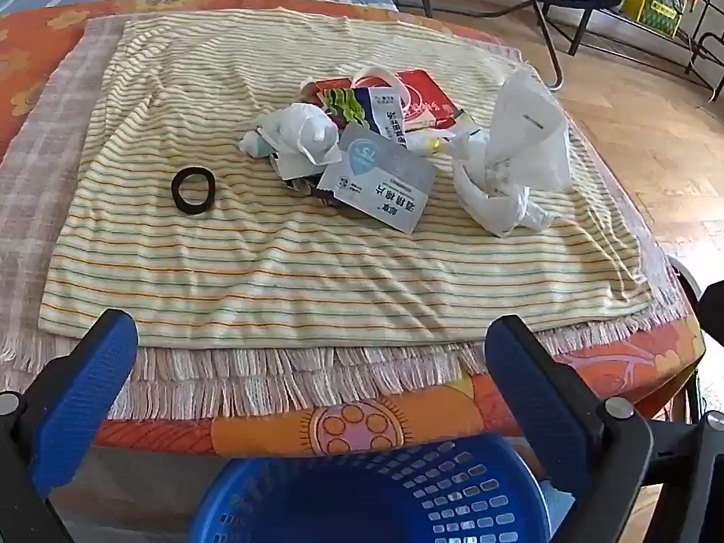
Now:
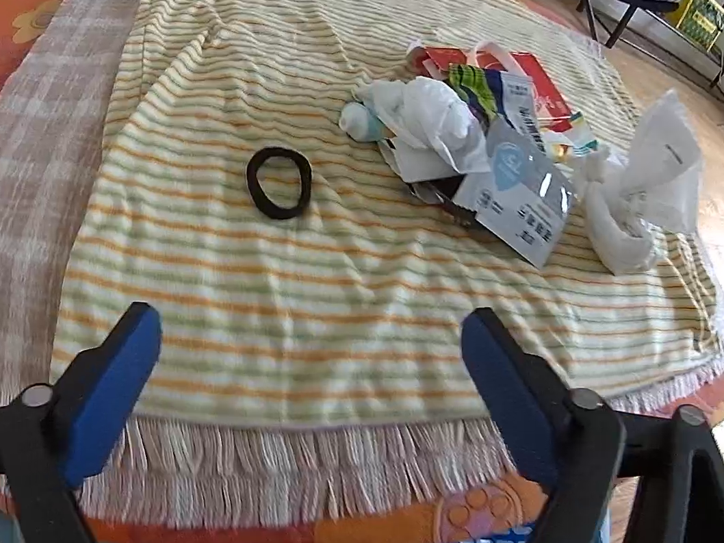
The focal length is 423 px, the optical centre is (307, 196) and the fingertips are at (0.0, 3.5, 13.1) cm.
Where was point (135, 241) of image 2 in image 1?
[97, 234]
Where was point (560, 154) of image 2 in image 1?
[435, 145]
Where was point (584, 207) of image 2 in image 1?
[453, 182]
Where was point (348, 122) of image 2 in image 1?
[244, 145]
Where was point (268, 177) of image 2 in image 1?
[187, 188]
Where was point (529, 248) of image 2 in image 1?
[393, 218]
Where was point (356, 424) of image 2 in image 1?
[242, 345]
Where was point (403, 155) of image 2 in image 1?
[283, 161]
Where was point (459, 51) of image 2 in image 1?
[346, 79]
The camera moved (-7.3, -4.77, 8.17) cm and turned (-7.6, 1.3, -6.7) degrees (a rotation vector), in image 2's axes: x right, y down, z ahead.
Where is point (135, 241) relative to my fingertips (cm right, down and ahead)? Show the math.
Match in image 1: (97, 234)
Lens distortion: noticeable, but triangulation still works here
Corrected for the turn = (97, 234) rotated by (7.6, -1.3, 6.7) degrees = (85, 152)
Parallax in y = 152 - 241 = -89 px
Pixels from centre = 152 - 196 = -44 px
Depth = (focal length * move down - pixels from centre * move ahead) / parallax = (423 * (-4.77) - (-44) * 8.17) / (-89) = (-2017.71 - (-359.48)) / (-89) = -1658.23 / (-89) = 18.6 cm
Right of the camera: about -8.1 cm
Down from the camera: about 2.1 cm
Offset = (right, down, depth) - fingertips = (-8.1, 2.1, 18.6) - (0.0, 3.5, 13.1) = (-8.1, -1.4, 5.5) cm
Between the fingers? no
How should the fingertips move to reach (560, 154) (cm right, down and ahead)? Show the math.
Match in image 1: (435, 145)
Lens distortion: too large to triangulate
Depth by eye: about 26.8 cm
Right of the camera: about 18.4 cm
Down from the camera: about -3.1 cm
Offset = (right, down, depth) - fingertips = (18.4, -3.1, 26.8) - (0.0, 3.5, 13.1) = (18.4, -6.6, 13.7) cm
Between the fingers? no
